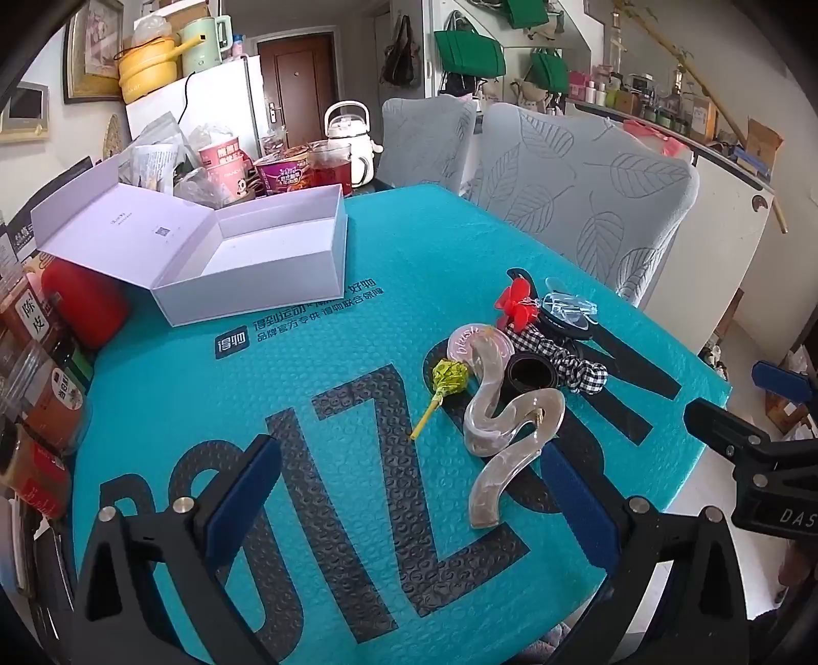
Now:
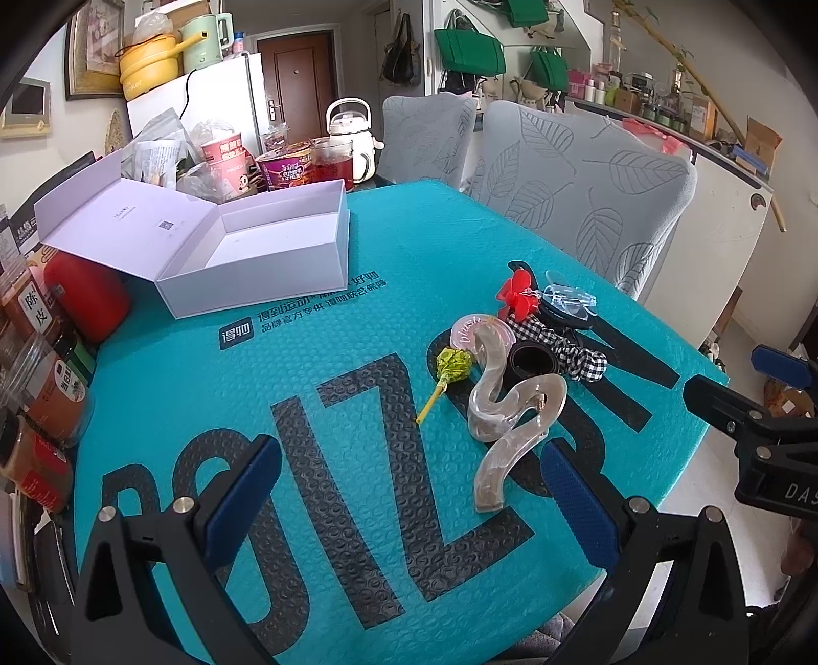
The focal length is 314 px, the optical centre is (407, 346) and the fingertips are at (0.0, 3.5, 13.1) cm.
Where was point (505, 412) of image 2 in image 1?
[502, 427]
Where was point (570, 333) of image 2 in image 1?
[570, 343]
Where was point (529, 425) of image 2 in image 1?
[526, 442]
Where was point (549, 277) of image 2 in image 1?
[549, 284]
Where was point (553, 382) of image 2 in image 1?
[551, 397]
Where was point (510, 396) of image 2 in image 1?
[507, 411]
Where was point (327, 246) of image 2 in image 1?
[323, 254]
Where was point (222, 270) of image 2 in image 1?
[218, 278]
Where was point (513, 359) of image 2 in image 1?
[511, 371]
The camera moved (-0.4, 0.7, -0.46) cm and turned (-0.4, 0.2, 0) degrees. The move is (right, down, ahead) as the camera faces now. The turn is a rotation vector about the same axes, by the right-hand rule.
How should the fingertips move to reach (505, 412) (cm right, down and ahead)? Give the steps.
In image 1: (502, 427)
Lens distortion: too large to triangulate
Depth ≈ 17.6 cm
Right of the camera ≈ 5.8 cm
Down from the camera ≈ 3.9 cm
From the fingertips = (right, down, depth) − fingertips = (5.8, 3.9, 17.6) − (0.0, 3.5, 13.1) = (5.8, 0.4, 4.5) cm
If I closed now, would that point be between the fingertips? no
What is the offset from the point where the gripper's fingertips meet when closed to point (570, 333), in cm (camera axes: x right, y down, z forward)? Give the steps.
In image 1: (570, 343)
Lens distortion: too large to triangulate
Depth ≈ 24.8 cm
Right of the camera ≈ 14.2 cm
Down from the camera ≈ -1.1 cm
From the fingertips = (right, down, depth) − fingertips = (14.2, -1.1, 24.8) − (0.0, 3.5, 13.1) = (14.2, -4.6, 11.7) cm
If I closed now, would that point be between the fingertips? no
